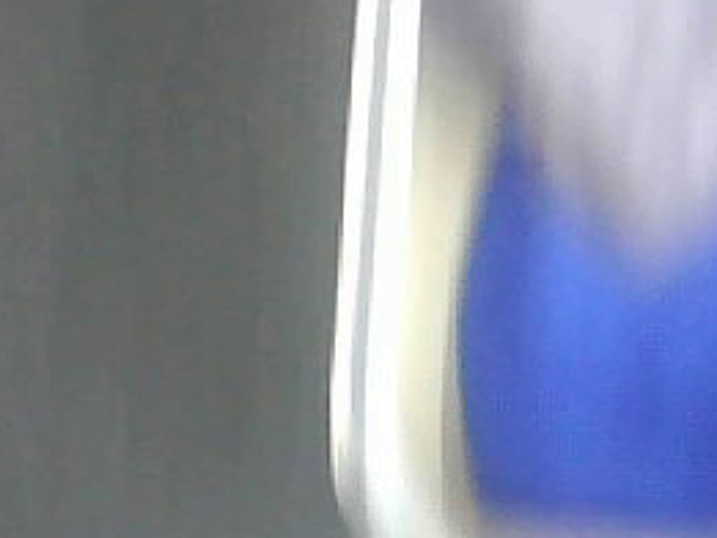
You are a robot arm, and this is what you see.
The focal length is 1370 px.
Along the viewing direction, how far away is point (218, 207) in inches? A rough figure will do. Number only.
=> 17
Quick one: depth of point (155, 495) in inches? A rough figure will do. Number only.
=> 16
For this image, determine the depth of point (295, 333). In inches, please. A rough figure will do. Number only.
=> 17
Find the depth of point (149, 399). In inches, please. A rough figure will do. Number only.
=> 16
